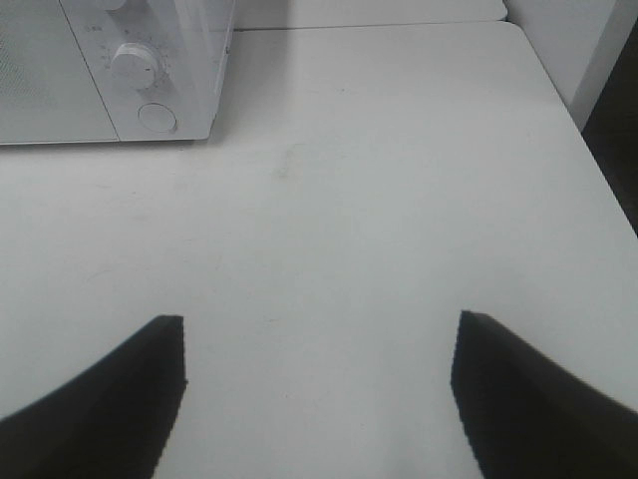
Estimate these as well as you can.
The distance between the lens and the small round button at (156,117) is 49.3 cm.
Relative to my fingers, the small round button at (156,117) is on my left.
